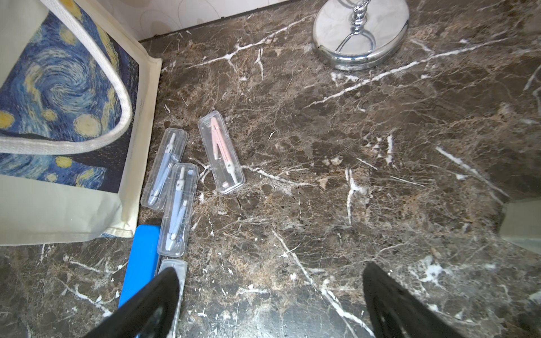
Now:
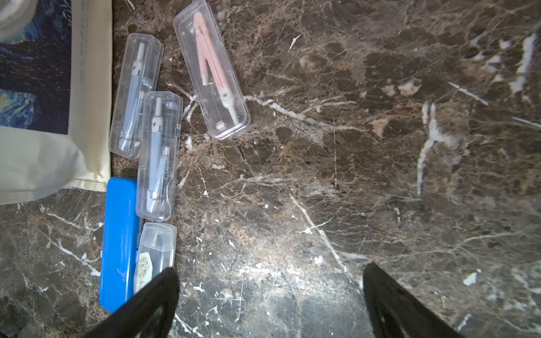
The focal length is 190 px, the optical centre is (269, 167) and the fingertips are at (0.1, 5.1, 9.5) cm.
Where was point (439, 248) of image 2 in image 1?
[366, 258]
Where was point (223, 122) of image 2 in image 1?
[227, 182]
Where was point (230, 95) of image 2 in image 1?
[232, 165]
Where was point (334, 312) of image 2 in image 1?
[306, 317]
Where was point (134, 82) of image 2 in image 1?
[166, 157]
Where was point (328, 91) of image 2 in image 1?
[292, 162]
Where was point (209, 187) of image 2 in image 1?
[215, 228]
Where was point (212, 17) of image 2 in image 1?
[222, 119]
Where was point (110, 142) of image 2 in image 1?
[142, 198]
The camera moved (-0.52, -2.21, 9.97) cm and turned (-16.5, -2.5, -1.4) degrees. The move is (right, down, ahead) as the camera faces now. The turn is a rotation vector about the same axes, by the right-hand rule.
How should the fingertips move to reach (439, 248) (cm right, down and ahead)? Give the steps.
Match in image 1: (366, 258)
Lens distortion: small
Without the rotation = (366, 258) rotated by (16.5, 2.5, 1.4) degrees = (366, 201)
Parallax in x = 366 − 439 = -73 px
Pixels from centre = 366 − 269 = 97 px
Depth = (focal length × move right − pixels from centre × move ahead) / parallax = (190 × (-0.52) − 97 × 9.97) / (-73) = (-98.8 − 967.09) / (-73) = -1065.89 / (-73) = 14.6 cm
Right of the camera ≈ 13.1 cm
Down from the camera ≈ 5.9 cm
Offset = (right, down, depth) − fingertips = (13.1, 5.9, 14.6) − (0.1, 5.1, 9.5) = (13.0, 0.8, 5.1) cm
If I closed now, would that point be between the fingertips? no
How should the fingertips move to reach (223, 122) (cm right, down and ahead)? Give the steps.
Match in image 1: (227, 182)
Lens distortion: small
Without the rotation = (227, 182) rotated by (16.5, 2.5, 1.4) degrees = (235, 126)
Parallax in x = 235 − 223 = 12 px
Pixels from centre = 235 − 269 = -34 px
Depth = (focal length × move right − pixels from centre × move ahead) / parallax = (190 × (-0.52) − (-34) × 9.97) / 12 = (-98.8 − (-338.98)) / 12 = 240.18 / 12 = 20.0 cm
Right of the camera ≈ -4.9 cm
Down from the camera ≈ -4.5 cm
Offset = (right, down, depth) − fingertips = (-4.9, -4.5, 20.0) − (0.1, 5.1, 9.5) = (-5.0, -9.6, 10.5) cm
If I closed now, would that point be between the fingertips? no
